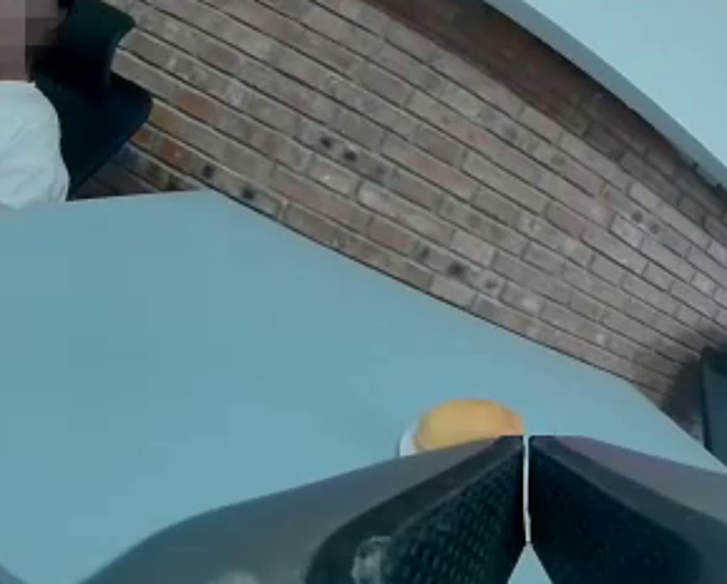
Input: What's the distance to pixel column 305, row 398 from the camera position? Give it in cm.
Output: 36.7 centimeters
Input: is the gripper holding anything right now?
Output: no, its jaws look closed with nothing between them.
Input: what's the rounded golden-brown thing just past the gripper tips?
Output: it looks like a bun or bread roll.
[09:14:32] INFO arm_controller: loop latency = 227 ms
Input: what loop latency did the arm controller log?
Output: it logged a loop latency of 227 ms.
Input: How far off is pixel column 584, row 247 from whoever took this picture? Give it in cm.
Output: 85.6 centimeters
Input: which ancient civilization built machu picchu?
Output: the inca
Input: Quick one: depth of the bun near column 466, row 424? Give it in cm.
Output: 31.1 centimeters
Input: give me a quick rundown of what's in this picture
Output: a dark gripper reaches over a pale blue table with a single food item on it. there's a brick wall behind the table, and someone in a white top is partly visible at the upper left.
